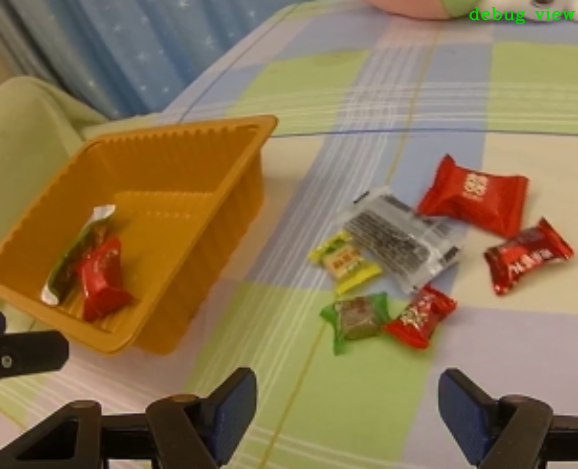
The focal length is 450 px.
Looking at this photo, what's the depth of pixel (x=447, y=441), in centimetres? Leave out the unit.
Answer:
19.9
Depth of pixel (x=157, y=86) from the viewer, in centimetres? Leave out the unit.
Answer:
121.4
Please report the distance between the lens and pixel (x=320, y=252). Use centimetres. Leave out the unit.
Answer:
31.2
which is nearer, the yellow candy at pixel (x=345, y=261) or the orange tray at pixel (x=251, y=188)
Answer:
yellow candy
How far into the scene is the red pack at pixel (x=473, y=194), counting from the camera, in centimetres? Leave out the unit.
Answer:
27.5
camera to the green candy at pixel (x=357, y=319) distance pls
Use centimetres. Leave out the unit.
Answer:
25.5
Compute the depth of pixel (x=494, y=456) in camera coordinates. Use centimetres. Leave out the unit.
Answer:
6.4
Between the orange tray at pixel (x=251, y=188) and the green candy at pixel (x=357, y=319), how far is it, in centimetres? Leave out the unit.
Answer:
14.5
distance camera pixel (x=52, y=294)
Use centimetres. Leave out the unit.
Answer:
37.7
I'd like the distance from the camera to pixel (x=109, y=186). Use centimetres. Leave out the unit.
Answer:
49.4
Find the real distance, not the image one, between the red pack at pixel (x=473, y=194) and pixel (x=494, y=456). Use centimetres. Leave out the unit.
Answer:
23.6
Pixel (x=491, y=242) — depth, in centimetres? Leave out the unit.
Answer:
27.2
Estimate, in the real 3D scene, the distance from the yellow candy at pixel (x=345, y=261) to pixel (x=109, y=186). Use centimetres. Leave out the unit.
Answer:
32.4
